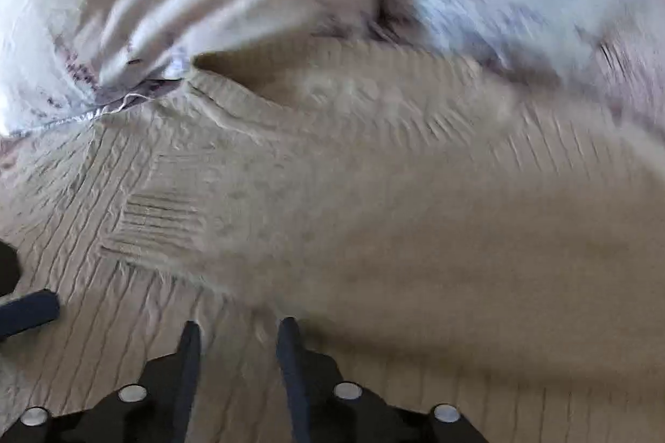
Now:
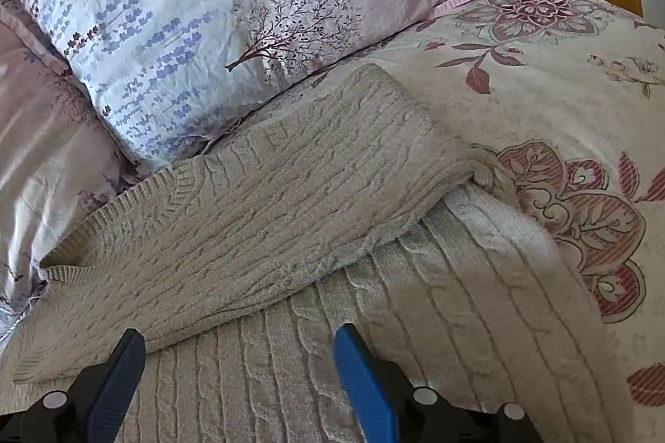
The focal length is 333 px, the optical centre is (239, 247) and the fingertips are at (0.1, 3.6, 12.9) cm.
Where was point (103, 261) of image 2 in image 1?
[302, 111]
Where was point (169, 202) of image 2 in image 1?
[454, 109]
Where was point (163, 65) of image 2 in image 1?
out of view
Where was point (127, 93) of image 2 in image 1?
out of view
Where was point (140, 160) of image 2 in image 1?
[414, 23]
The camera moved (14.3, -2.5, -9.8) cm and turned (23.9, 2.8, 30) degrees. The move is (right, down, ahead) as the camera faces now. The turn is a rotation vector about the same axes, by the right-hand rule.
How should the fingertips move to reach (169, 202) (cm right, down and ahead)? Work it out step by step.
In image 1: (454, 109)
Lens distortion: too large to triangulate
Estimated depth ≈ 29.1 cm
Right of the camera ≈ -6.3 cm
Down from the camera ≈ -4.0 cm
Offset = (right, down, depth) - fingertips = (-6.3, -4.0, 29.1) - (0.1, 3.6, 12.9) = (-6.4, -7.6, 16.2) cm
Is that point where the fingertips would close? no
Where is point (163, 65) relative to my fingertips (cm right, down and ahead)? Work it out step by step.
In image 1: out of view, so can't triangulate
Estimated depth ≈ 26.6 cm
Right of the camera ≈ -7.0 cm
Down from the camera ≈ -16.6 cm
Offset = (right, down, depth) - fingertips = (-7.0, -16.6, 26.6) - (0.1, 3.6, 12.9) = (-7.1, -20.2, 13.7) cm
Is that point where the fingertips would close? no
